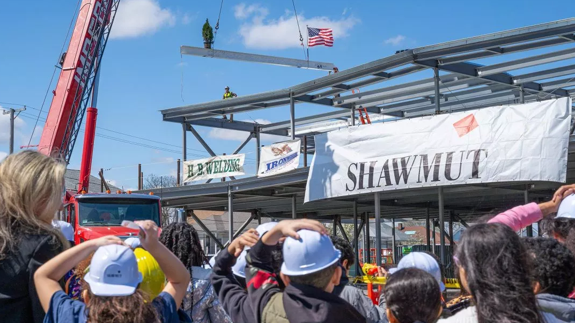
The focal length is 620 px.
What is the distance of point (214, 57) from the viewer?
23856mm

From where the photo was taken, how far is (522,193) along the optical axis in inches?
690

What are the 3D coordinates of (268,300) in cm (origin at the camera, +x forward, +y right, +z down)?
(296, -9, 67)

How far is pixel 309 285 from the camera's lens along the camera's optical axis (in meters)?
2.76

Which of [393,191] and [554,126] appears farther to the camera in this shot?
[393,191]

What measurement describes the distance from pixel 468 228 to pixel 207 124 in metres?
20.3

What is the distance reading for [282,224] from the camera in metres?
2.90

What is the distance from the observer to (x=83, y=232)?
46.3 feet

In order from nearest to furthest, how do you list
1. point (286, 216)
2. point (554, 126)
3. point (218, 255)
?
point (218, 255)
point (554, 126)
point (286, 216)

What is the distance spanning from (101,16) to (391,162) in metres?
10.8

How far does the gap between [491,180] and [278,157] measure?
21.5 ft

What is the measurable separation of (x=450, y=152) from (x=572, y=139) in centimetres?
237

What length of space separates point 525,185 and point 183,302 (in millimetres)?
12917

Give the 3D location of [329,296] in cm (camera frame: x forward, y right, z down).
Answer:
(274, 18, 60)

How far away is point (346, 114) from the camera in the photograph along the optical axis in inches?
854

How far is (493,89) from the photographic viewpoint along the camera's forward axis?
18.2 m

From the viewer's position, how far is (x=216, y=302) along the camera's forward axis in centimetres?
391

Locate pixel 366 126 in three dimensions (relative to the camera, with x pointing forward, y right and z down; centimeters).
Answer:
(1450, 185, -83)

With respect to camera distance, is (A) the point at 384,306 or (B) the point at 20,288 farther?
(A) the point at 384,306

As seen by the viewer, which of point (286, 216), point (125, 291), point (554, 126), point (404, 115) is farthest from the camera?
point (286, 216)

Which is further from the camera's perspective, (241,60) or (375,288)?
(241,60)

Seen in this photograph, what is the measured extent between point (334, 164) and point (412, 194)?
139 inches

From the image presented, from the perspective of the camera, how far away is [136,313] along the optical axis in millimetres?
2546
